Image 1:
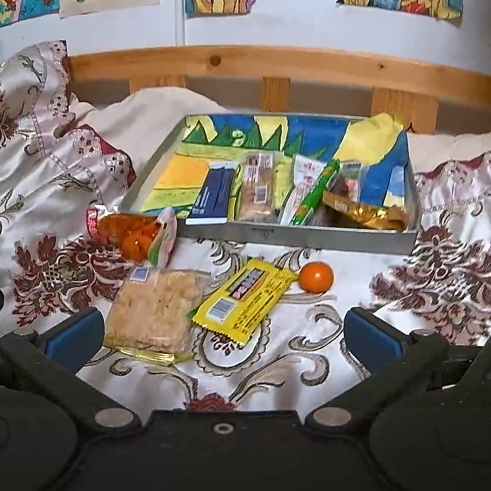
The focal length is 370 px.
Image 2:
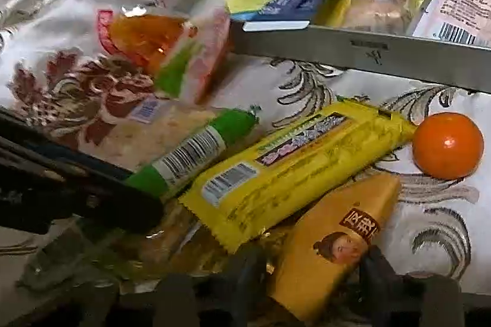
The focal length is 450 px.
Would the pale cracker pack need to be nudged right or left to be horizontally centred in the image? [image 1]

Right.

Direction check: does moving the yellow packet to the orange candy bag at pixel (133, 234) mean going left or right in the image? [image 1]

Left.

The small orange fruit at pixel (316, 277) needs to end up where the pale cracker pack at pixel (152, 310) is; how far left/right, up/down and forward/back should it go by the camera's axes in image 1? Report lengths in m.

0.147 m left, 0.026 m down, 0.020 m back.

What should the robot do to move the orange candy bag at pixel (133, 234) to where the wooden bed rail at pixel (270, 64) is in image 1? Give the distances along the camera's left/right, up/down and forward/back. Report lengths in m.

0.171 m right, 0.272 m up, 0.185 m forward.

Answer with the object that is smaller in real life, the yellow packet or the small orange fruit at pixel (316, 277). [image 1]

The small orange fruit.

